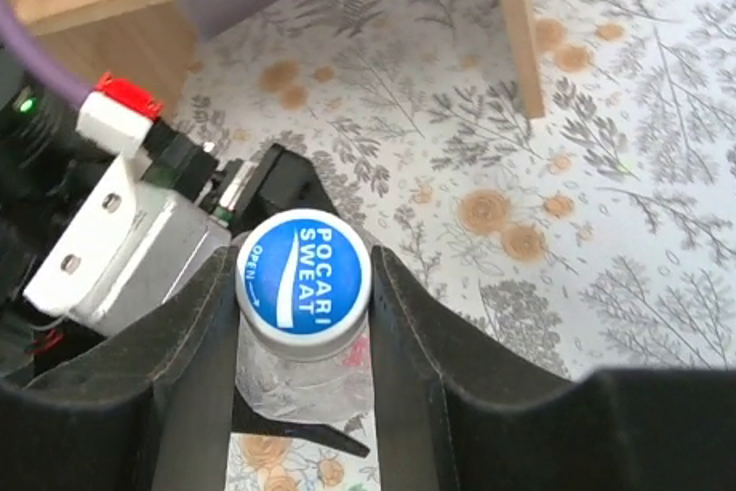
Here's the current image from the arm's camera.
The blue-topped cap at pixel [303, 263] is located 0.02 m from the end effector's fingertips.
